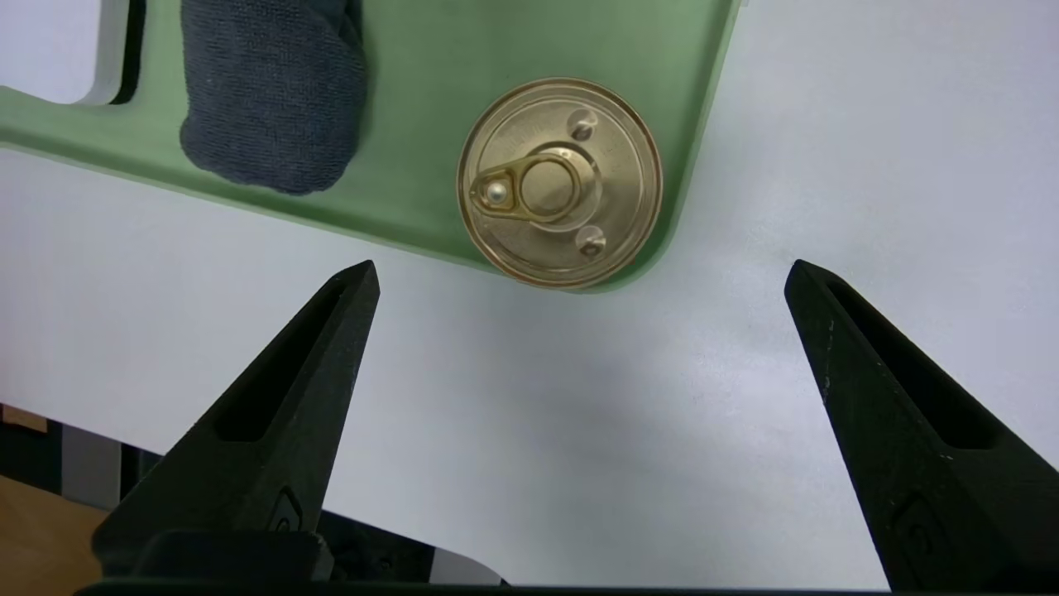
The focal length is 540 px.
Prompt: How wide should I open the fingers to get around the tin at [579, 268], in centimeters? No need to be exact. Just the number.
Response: 7

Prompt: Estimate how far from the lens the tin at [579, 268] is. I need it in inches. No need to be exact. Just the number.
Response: 7

